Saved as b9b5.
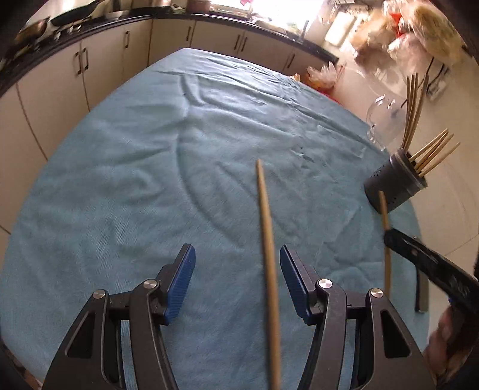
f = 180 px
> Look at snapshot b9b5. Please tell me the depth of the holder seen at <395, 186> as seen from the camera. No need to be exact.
201 millimeters.
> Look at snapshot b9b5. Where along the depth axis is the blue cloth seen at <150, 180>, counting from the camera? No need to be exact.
152 millimeters.
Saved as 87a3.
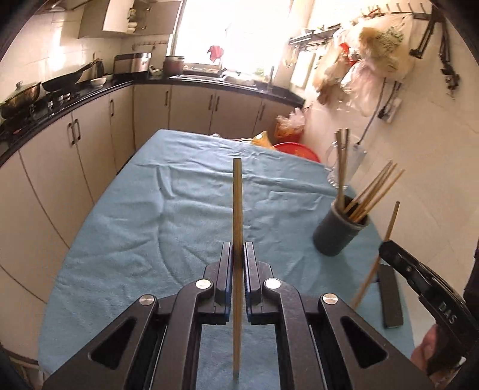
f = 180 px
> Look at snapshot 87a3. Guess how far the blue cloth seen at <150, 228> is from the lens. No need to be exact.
282 millimeters.
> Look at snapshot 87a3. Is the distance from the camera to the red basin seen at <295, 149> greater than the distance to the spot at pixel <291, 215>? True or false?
True.
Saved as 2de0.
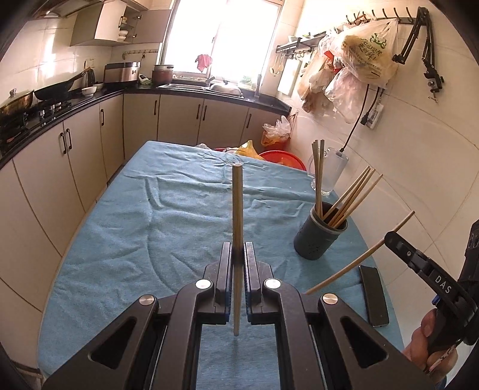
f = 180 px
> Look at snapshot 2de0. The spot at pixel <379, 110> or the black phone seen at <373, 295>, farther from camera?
The spot at pixel <379, 110>.
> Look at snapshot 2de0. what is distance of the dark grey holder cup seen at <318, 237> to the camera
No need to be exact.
316 millimeters.
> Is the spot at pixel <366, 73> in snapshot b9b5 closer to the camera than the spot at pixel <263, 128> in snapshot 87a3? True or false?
True.
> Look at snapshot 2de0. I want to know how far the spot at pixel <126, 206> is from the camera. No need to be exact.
335 millimeters.
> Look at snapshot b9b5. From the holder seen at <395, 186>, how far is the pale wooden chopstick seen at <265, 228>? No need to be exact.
221 millimeters.
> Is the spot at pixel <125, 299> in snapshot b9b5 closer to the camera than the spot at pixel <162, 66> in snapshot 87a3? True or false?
True.
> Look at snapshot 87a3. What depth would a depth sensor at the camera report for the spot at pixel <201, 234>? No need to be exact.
302 millimeters.
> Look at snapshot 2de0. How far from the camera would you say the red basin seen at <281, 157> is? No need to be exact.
1042 millimeters.
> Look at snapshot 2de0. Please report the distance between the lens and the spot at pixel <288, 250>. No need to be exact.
362 millimeters.
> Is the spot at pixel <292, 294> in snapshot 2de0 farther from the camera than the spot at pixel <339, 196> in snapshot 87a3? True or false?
False.
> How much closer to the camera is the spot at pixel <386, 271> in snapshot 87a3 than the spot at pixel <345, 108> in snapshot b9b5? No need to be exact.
164 millimeters.
